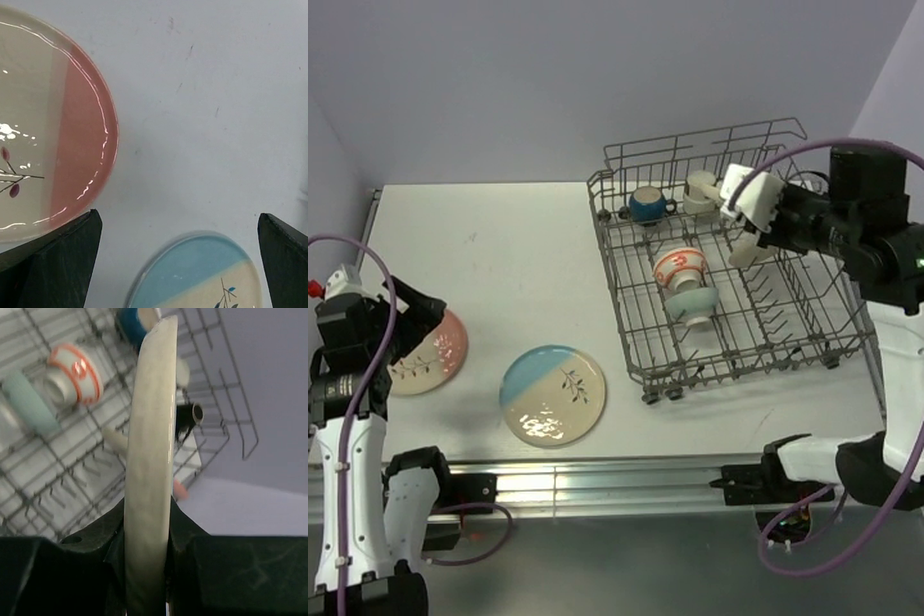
Must the end effector translate rightward to align with the pink-half plate at [12, 125]?
No
how much further does the gripper need to advance to be level with the pink-half plate at [12, 125]
A rough figure will do. Don't use digits.
Five inches
